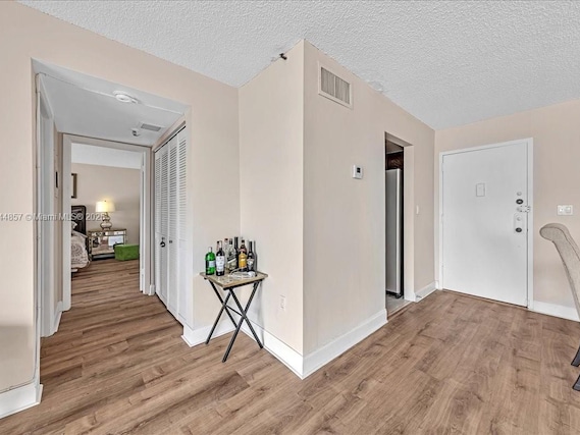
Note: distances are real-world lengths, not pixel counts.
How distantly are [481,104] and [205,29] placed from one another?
10.0ft

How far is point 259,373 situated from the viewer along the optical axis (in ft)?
6.39

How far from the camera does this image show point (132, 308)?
3357 mm

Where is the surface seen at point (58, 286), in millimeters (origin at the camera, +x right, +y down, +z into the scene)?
(-2657, 801, 3100)

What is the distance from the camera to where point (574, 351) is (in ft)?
6.88

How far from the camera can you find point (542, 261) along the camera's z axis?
2.94 metres

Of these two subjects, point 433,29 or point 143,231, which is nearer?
point 433,29

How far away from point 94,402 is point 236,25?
2637 millimetres

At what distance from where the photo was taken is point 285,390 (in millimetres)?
1756

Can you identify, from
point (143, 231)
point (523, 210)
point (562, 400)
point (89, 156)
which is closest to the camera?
point (562, 400)

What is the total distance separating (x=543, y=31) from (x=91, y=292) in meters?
5.78

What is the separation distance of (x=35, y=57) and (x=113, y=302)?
9.69 ft

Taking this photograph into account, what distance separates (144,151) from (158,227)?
1154mm

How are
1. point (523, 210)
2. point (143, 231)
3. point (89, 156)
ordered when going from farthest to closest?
point (89, 156), point (143, 231), point (523, 210)

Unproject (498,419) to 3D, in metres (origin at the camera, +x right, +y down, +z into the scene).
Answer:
(1.24, 1.19, 1.46)

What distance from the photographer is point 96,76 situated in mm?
1916

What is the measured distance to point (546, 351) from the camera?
6.94 feet

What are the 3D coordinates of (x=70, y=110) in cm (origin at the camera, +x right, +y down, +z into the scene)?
(-211, -104, 260)

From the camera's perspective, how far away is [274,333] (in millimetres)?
2209

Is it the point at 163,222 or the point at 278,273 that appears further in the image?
the point at 163,222

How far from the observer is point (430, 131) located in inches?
148

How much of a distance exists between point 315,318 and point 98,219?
7.65 metres

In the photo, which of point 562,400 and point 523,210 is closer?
point 562,400
